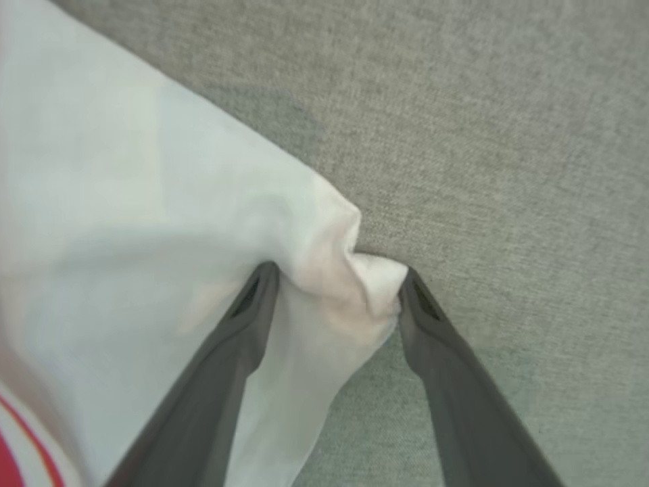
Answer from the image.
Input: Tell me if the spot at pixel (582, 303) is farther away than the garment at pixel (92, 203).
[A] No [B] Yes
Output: B
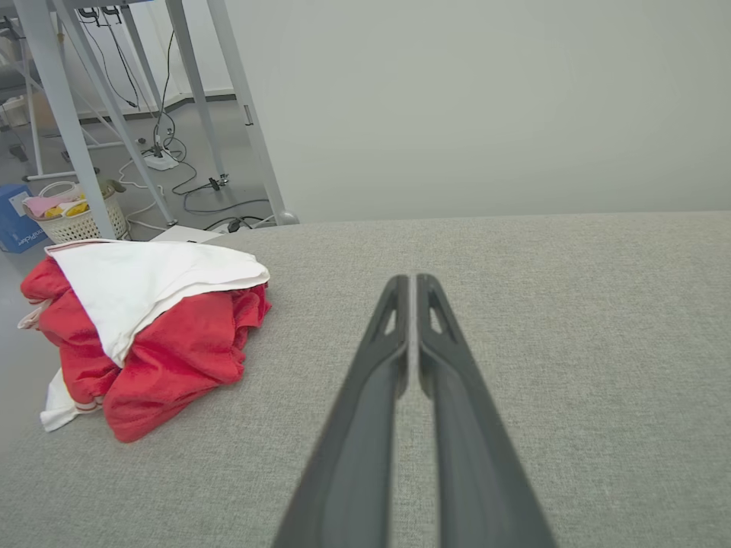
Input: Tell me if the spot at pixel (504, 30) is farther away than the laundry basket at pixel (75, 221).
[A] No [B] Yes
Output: A
